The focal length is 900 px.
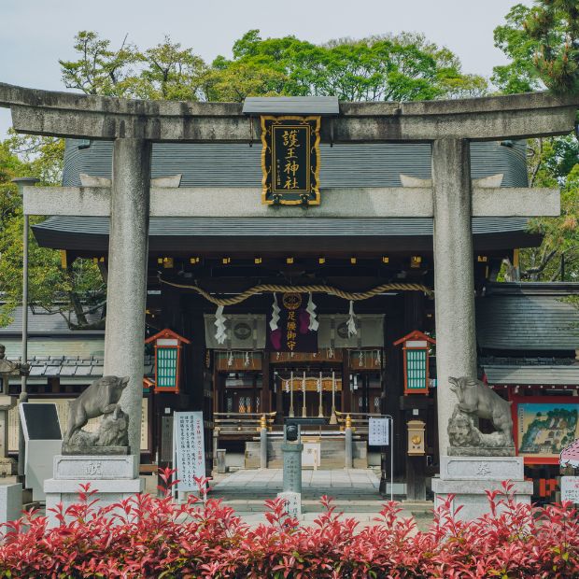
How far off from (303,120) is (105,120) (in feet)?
10.8

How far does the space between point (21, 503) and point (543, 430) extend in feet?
35.4

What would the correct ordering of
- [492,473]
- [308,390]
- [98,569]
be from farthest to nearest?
1. [308,390]
2. [492,473]
3. [98,569]

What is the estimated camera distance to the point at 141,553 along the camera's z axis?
838 cm

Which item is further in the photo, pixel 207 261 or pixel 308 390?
pixel 308 390

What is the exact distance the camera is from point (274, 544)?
8.40m

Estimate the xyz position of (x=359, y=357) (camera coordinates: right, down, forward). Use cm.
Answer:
(272, 265, 3506)

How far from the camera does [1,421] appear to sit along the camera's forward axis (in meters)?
17.0

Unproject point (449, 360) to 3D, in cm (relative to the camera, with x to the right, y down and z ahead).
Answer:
(254, 112, 1420)

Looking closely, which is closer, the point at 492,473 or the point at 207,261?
the point at 492,473

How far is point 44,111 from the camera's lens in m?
14.9

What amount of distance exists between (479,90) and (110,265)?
2920 centimetres

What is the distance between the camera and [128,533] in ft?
28.4

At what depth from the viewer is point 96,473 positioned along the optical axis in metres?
13.1

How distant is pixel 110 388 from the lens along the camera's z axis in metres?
13.3

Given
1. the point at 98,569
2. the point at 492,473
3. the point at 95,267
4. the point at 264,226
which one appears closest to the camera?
the point at 98,569

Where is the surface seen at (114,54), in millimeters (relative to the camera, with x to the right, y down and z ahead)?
(-6581, -8828, 33656)

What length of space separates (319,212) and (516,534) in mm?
7364

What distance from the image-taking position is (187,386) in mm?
21016

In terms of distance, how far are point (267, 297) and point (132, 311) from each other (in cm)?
694

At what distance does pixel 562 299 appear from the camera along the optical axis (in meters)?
21.4

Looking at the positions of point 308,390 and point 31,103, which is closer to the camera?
point 31,103

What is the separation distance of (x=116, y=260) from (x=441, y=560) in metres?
8.01
